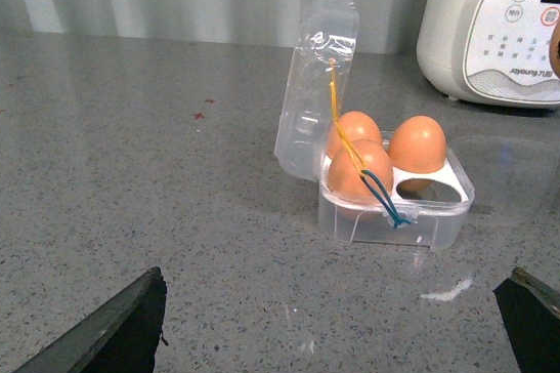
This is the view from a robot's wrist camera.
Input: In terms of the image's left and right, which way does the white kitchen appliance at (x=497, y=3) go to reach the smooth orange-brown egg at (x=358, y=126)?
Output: Left.
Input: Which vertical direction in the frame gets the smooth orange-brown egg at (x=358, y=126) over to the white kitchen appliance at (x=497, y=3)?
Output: Up.
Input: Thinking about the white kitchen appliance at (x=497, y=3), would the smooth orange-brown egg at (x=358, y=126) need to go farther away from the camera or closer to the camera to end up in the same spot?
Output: Farther.
